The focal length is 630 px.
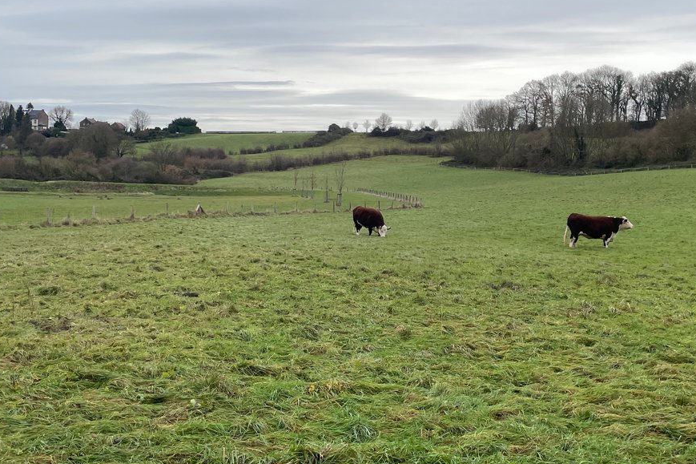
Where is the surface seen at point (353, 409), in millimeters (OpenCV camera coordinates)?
(74, 1997, 7149)

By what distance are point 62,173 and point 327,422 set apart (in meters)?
82.5

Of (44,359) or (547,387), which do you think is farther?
(44,359)

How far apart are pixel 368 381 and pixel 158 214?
3655 cm

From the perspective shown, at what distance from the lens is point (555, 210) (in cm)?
3620

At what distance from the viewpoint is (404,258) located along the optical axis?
64.0 feet

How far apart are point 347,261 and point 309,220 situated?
18.2m

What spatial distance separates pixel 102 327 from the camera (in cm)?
1119

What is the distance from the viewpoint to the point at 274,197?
65944mm

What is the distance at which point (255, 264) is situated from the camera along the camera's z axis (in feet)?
60.2

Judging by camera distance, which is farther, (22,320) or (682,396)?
(22,320)

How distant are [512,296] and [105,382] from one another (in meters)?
8.74

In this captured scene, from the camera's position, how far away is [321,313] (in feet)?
40.2

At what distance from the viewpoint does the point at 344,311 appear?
12.5m

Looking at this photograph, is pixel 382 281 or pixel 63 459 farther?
pixel 382 281

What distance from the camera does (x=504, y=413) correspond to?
6.93 m

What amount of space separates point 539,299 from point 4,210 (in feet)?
133

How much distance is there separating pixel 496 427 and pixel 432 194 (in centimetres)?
5791

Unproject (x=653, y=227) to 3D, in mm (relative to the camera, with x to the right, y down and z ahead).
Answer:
(13382, -206, 26851)

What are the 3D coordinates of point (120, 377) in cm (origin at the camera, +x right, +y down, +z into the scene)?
(-292, 187, 838)

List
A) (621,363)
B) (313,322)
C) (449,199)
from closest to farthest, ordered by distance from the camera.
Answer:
(621,363)
(313,322)
(449,199)

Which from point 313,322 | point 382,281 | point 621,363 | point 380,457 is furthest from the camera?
point 382,281

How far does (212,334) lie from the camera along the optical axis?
35.0 feet
